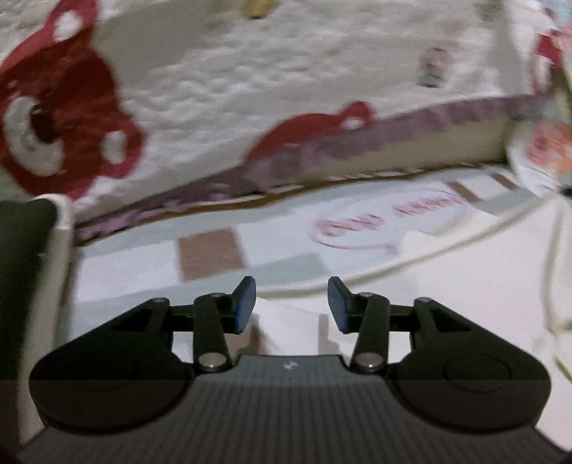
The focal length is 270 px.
is the purple ruffle at pixel [268, 171] closer than 6.7 inches to the camera
Write 1 for yes and 0 for no. 0
camera to the white garment at pixel [447, 286] distance pls 9 inches.
Is the checked bed sheet at pixel [211, 253] further back in the scene than point [508, 189]? Write 1 for yes and 0 for no. 0
Judging by depth only, is point [151, 332] nearer to the viewer than point [333, 246]? Write 1 for yes and 0 for no. 1
How far off is point [121, 178] from whoever took this picture? 11 inches.
Which is farther out, point [85, 236] or point [164, 80]? Point [85, 236].
How long would a straight line from the checked bed sheet at pixel [211, 253] to the purple ruffle at pixel [268, 171] be? 5 inches.
the depth at point [151, 282]? 9 inches.
